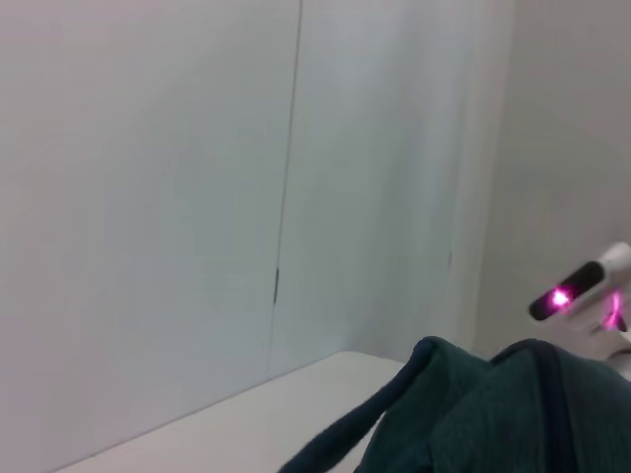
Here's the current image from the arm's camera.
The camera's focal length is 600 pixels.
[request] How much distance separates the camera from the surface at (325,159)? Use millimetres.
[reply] The camera is 769 mm from the surface at (325,159).
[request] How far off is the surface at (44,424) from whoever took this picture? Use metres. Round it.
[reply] The camera is 0.46 m from the surface at (44,424).
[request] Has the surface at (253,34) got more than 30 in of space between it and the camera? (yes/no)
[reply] no
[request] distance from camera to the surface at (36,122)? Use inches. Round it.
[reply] Its depth is about 16 in.
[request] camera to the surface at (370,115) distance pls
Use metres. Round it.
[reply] It's roughly 0.86 m from the lens.
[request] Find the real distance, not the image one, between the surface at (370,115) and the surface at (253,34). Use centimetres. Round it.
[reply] ~29 cm
